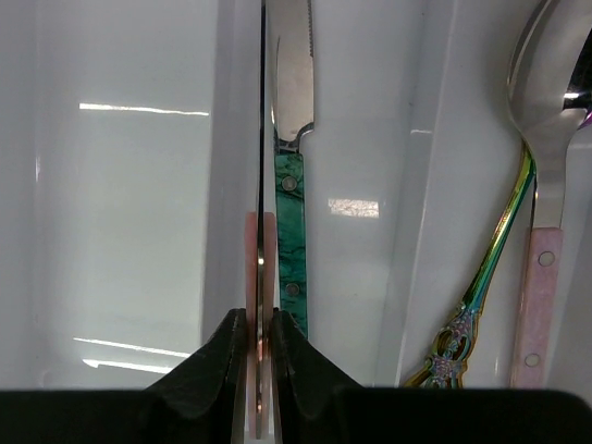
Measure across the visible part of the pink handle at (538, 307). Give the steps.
Physical size ~ 1.2 cm
Edges: (521, 305), (551, 309)
Size in pixels = sqrt((551 - 521)**2 + (309 - 305)**2) = 30 px
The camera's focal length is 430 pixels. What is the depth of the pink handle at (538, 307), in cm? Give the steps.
Depth = focal length * physical size / size in pixels = 430 * 1.2 / 30 = 17.2 cm
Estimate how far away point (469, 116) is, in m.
0.176
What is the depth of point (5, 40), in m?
0.175
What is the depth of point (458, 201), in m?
0.183
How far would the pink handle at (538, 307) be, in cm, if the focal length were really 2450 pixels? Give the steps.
Depth = focal length * physical size / size in pixels = 2450 * 1.2 / 30 = 98.0 cm
